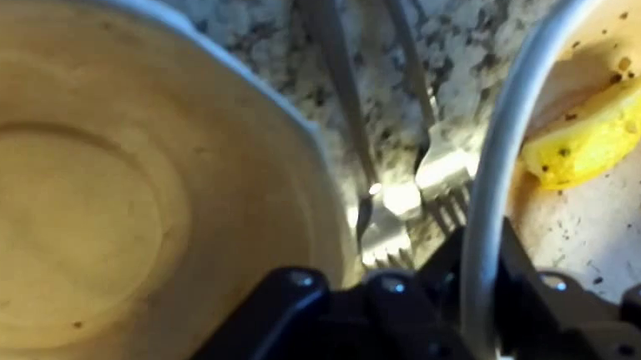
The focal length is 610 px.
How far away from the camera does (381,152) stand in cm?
27.0

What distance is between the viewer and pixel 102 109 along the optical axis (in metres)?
0.220

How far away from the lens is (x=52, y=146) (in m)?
0.220

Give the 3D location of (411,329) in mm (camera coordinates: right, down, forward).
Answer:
(16, 26, 105)

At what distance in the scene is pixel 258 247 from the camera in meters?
0.244

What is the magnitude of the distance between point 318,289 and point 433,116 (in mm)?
166

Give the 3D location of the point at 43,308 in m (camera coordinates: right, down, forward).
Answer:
(-0.106, 0.050, 0.242)

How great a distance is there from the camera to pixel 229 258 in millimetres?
253

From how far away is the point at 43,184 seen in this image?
22.4 cm

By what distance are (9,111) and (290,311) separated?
0.475 ft

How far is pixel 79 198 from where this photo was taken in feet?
0.753

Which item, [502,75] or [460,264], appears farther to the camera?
[502,75]

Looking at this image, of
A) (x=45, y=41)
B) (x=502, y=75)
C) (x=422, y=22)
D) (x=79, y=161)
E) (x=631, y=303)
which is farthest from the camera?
(x=502, y=75)

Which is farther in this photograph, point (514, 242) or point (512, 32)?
point (512, 32)

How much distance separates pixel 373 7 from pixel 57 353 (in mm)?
186

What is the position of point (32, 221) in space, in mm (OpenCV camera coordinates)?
(-103, 15, 228)

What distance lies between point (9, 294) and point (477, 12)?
0.215 m

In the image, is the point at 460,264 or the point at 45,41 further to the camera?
the point at 45,41

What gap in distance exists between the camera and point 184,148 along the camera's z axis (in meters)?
0.232

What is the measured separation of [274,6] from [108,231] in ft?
0.343

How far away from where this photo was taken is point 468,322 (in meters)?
0.102

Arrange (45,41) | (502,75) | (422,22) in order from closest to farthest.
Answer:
(45,41) < (422,22) < (502,75)

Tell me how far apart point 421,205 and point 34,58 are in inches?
6.74
